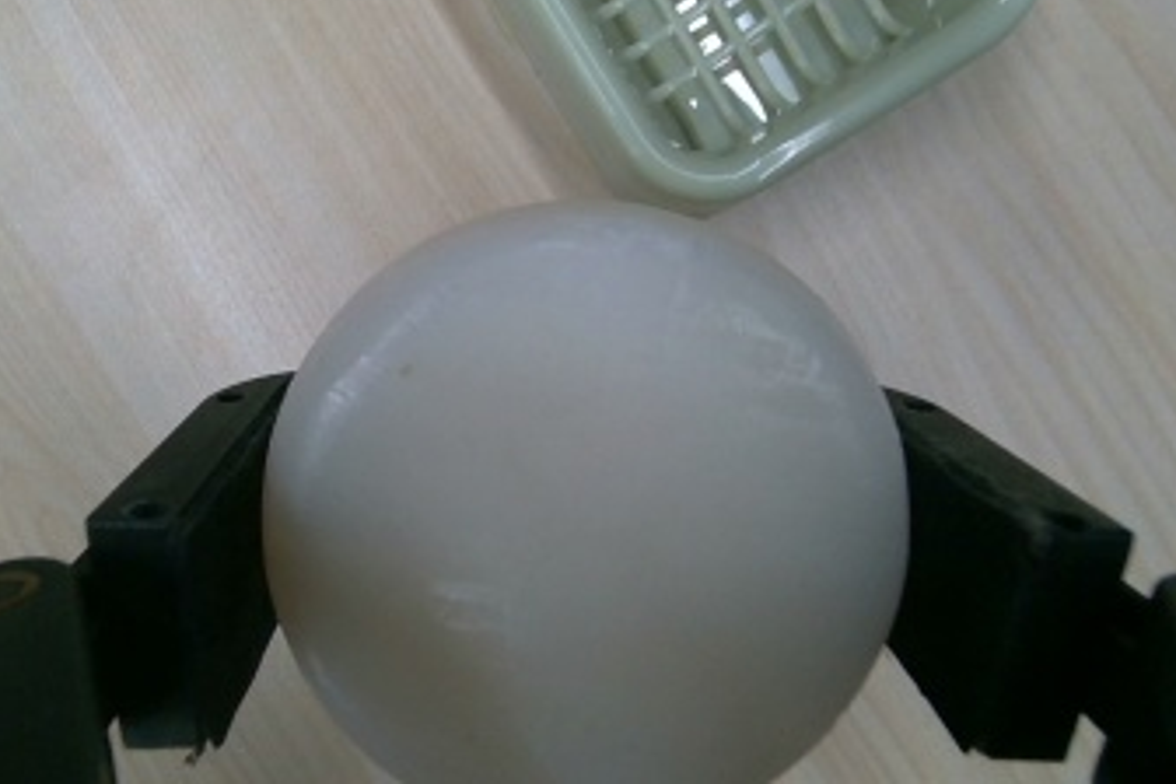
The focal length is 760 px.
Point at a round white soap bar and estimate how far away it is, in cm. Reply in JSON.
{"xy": [586, 512], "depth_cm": 7.2}
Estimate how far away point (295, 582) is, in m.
0.08
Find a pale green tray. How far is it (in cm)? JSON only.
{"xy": [719, 54], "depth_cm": 16.2}
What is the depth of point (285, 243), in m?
0.18
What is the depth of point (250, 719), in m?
0.20
